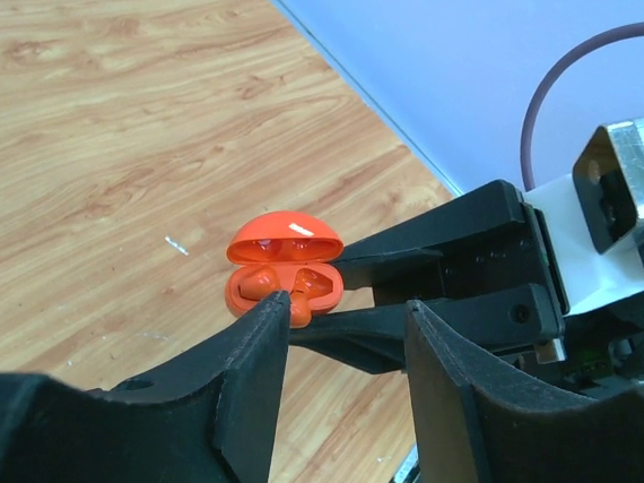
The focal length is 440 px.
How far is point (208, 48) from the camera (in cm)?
56.5
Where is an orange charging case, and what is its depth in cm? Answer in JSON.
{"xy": [292, 242], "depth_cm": 17.9}
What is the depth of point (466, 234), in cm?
19.3
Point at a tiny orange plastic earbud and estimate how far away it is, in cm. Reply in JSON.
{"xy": [262, 282], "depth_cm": 17.3}
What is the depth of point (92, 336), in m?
0.35
